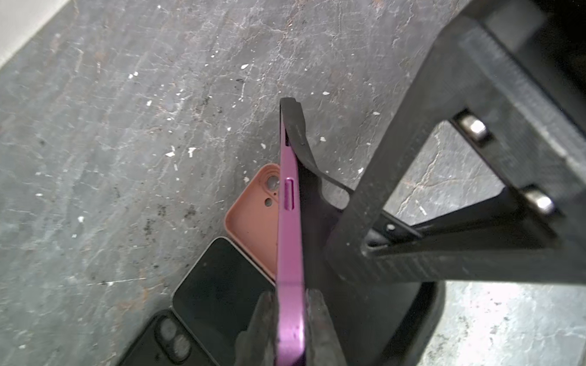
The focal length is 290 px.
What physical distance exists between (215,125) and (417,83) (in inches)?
10.74

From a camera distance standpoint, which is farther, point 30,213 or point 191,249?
point 30,213

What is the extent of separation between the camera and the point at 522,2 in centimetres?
5.8

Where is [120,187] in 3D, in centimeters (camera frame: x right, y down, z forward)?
(-18.6, 0.3, 31.5)

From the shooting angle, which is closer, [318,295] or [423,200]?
[318,295]

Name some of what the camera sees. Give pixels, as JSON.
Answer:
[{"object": "black phone case", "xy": [306, 152]}, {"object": "purple phone", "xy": [288, 251]}]

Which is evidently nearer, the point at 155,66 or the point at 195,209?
the point at 195,209

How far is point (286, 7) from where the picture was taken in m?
0.343

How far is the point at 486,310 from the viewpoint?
0.749ft

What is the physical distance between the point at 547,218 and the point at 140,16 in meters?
0.479

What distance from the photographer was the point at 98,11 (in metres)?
0.406

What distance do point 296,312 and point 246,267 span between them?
0.612 feet

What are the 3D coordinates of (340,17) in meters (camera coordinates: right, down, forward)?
(0.056, -0.183, 0.324)

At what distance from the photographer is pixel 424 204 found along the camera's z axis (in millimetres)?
255

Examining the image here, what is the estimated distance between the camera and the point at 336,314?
11.5cm

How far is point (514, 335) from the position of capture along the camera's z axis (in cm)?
22.2

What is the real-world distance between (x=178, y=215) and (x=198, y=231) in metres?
0.028

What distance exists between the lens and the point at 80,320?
11.12 inches
